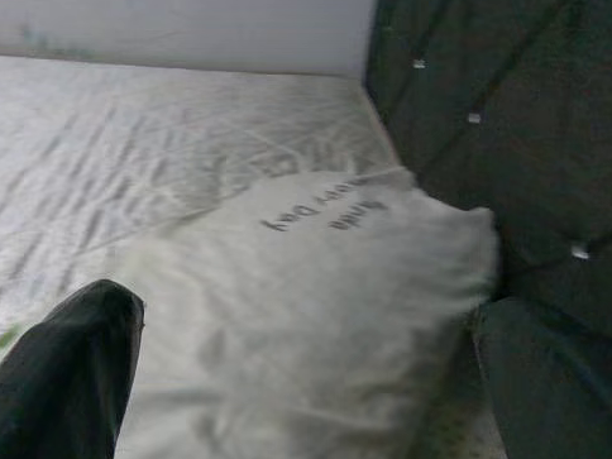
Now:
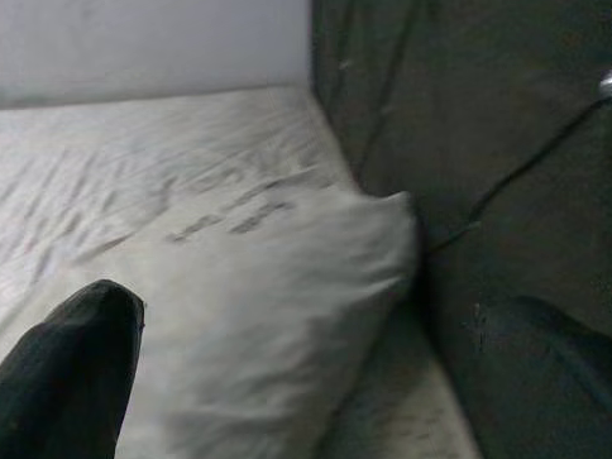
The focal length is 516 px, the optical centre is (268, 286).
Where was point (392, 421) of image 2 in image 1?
[463, 441]
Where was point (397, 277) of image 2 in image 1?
[484, 295]
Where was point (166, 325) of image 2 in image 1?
[276, 318]
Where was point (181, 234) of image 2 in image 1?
[278, 221]
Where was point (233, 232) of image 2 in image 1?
[334, 226]
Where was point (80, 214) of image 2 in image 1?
[128, 180]
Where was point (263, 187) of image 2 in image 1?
[355, 183]
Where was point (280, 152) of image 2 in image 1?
[333, 145]
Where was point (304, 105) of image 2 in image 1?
[357, 99]
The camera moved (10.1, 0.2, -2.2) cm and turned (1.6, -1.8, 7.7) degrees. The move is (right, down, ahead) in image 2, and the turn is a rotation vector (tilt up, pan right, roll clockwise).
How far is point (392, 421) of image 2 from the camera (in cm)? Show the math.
Match in image 1: (463, 441)
Lens distortion: small
Without the rotation = (463, 441) rotated by (-1.6, 1.8, -7.7) degrees = (504, 430)
Parallax in x = 504 − 392 = 112 px
Pixels from centre = 504 − 268 = 236 px
Depth = (focal length × move right − pixels from centre × move ahead) ÷ parallax = (516 × 10.1 − 236 × (-2.2)) ÷ 112 = (5211.6 − (-519.2)) ÷ 112 = 5730.8 ÷ 112 = 51.2 cm
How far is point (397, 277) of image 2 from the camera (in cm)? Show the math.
Match in image 1: (484, 295)
Lens distortion: small
Without the rotation = (484, 295) rotated by (-1.6, 1.8, -7.7) degrees = (504, 279)
Parallax in x = 504 − 397 = 107 px
Pixels from centre = 504 − 268 = 236 px
Depth = (focal length × move right − pixels from centre × move ahead) ÷ parallax = (516 × 10.1 − 236 × (-2.2)) ÷ 107 = (5211.6 − (-519.2)) ÷ 107 = 5730.8 ÷ 107 = 53.6 cm
